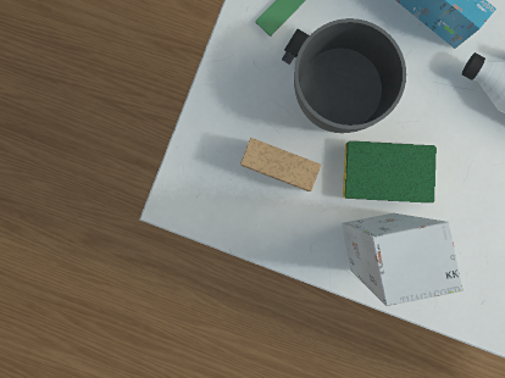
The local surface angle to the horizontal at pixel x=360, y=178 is 0°.
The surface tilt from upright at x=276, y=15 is 90°.
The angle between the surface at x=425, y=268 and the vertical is 90°.
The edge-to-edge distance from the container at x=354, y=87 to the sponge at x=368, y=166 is 0.9 cm.
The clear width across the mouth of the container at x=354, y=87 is 11.1 cm.
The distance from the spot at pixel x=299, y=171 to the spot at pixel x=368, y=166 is 8.9 cm.
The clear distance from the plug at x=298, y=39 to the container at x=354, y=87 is 1.1 cm.
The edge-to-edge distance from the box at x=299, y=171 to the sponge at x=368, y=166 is 3.1 cm.
